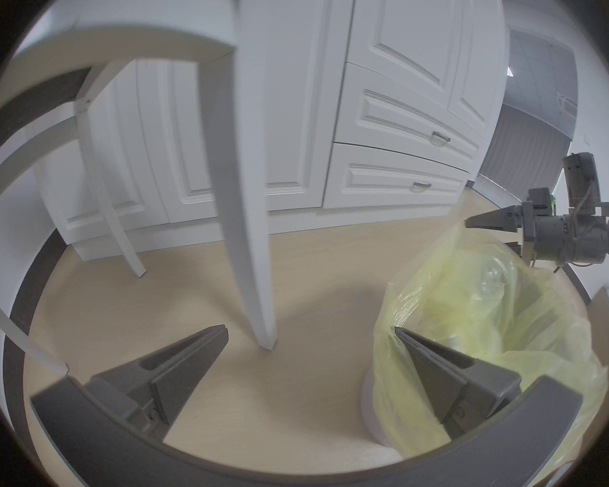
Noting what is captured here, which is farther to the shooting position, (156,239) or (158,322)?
(156,239)

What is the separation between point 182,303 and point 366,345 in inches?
14.96

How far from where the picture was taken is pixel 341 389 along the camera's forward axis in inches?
8.89

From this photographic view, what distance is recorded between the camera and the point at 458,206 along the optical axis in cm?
96.8

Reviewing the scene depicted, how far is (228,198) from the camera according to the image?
93mm

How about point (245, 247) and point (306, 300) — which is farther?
point (306, 300)

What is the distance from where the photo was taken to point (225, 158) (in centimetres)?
7.8

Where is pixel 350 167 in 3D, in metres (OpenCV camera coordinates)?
(0.122, -0.202, 0.428)

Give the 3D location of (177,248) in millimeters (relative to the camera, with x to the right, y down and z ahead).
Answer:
(-356, 14, 419)

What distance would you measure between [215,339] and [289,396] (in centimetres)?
23.0

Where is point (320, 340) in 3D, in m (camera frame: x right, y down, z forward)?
(0.028, 0.177, 0.292)

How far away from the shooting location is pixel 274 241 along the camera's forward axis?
0.49 metres

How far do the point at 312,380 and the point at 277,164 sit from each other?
0.43 metres

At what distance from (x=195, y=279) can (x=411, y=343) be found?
42.2cm

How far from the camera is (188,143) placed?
274 mm

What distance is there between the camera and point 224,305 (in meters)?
0.32

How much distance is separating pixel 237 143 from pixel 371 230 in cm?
57.0

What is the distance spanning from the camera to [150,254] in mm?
388

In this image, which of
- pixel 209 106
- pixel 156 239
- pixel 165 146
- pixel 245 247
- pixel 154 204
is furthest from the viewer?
pixel 156 239

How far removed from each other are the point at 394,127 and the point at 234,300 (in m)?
0.58

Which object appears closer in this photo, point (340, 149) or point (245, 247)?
point (245, 247)

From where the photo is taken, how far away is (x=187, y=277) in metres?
0.36

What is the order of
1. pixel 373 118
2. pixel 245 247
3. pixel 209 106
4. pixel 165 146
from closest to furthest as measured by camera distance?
pixel 209 106, pixel 245 247, pixel 165 146, pixel 373 118
